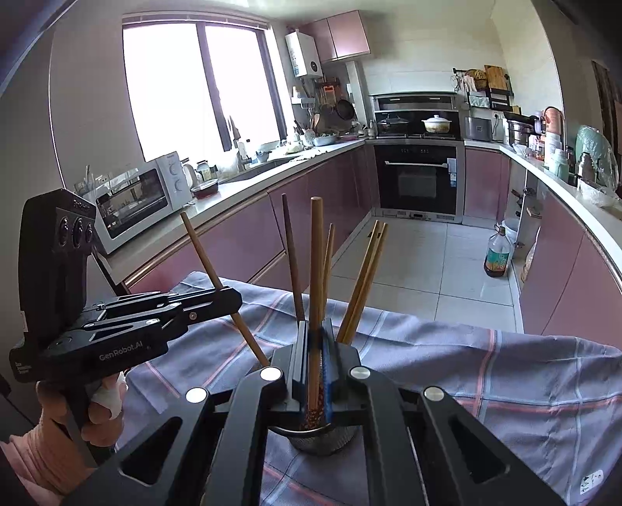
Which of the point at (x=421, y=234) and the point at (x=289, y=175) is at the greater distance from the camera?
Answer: the point at (x=421, y=234)
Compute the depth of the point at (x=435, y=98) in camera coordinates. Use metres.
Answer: 1.70 m
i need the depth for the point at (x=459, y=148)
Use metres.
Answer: 1.54 m
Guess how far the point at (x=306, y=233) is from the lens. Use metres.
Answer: 1.38 m
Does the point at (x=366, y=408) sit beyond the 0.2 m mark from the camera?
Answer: nope
